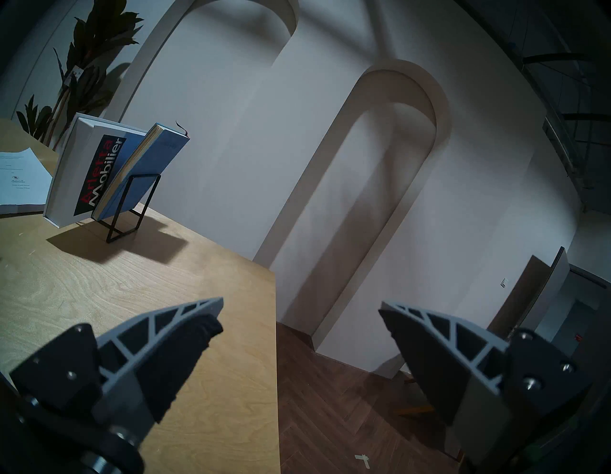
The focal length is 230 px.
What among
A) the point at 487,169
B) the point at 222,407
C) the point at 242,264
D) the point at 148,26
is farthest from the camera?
the point at 487,169

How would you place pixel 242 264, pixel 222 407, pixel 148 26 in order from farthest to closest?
pixel 148 26, pixel 242 264, pixel 222 407

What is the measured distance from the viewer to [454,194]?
1.65 metres

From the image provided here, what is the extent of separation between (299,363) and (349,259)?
85.9 cm

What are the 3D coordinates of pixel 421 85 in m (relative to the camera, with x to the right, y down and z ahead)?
(0.900, -1.137, 1.574)

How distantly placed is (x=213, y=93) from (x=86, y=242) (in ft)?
4.82

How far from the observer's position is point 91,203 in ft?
1.14

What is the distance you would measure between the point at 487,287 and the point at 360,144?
2.00 metres

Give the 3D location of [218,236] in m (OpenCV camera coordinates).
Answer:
(-0.544, 0.000, 1.487)

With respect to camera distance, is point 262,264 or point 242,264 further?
point 262,264

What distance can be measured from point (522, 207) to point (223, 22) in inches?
122.99

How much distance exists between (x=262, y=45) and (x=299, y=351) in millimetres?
2178

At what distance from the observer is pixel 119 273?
0.35 meters

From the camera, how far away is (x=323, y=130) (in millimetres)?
1419

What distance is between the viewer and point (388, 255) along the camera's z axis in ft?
5.53

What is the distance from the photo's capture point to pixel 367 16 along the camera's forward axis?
126.8cm

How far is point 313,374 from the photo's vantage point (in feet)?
5.05

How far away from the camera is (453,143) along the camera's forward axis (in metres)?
1.55

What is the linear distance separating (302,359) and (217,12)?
251.7 cm

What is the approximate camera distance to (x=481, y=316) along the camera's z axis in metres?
2.27

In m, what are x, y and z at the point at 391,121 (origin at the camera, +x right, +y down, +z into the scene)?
(0.665, -0.858, 1.649)

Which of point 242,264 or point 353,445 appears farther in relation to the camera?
point 353,445

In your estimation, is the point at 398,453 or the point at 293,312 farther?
the point at 293,312
